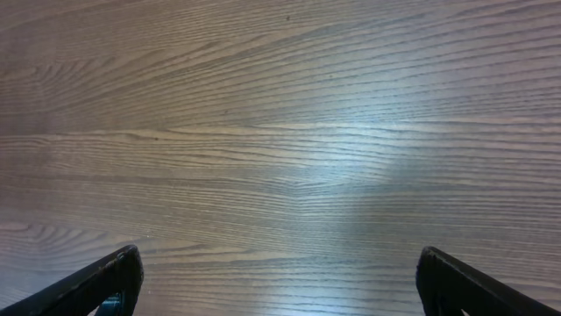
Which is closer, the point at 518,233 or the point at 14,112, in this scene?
the point at 518,233

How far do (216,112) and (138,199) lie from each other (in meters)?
0.18

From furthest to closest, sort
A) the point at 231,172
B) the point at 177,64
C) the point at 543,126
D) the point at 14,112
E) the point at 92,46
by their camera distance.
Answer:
1. the point at 14,112
2. the point at 92,46
3. the point at 177,64
4. the point at 231,172
5. the point at 543,126

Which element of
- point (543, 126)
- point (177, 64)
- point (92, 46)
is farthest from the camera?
point (92, 46)

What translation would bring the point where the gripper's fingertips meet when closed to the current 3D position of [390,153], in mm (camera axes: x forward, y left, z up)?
(229, -129, 39)

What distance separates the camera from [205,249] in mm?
396

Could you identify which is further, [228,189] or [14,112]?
[14,112]

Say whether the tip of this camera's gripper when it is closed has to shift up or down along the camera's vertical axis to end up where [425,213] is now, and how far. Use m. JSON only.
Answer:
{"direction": "down", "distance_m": 0.028}

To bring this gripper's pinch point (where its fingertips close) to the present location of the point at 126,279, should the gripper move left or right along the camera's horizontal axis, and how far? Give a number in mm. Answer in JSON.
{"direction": "left", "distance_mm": 46}

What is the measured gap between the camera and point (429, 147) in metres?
0.31

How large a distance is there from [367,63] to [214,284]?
1.147 ft

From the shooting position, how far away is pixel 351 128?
0.34 meters

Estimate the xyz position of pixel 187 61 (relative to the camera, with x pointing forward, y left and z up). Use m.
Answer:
(0.412, 0.132, 0.138)

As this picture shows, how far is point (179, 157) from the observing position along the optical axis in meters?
0.41

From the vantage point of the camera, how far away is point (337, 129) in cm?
34.3

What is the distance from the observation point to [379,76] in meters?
0.33

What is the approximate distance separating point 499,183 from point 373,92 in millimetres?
160

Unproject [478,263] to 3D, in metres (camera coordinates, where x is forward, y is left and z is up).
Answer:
(0.294, -0.209, -0.112)

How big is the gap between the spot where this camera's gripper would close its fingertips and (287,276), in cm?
28.8

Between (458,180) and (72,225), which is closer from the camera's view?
(458,180)

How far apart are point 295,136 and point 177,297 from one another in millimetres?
288

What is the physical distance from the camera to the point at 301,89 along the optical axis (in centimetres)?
35.8

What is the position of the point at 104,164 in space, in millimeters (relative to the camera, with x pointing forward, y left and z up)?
(457, 280, -13)

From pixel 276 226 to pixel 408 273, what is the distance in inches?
6.33

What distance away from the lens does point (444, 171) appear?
30.6cm

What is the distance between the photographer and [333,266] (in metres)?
0.34

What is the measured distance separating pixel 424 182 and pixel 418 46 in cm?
15.2
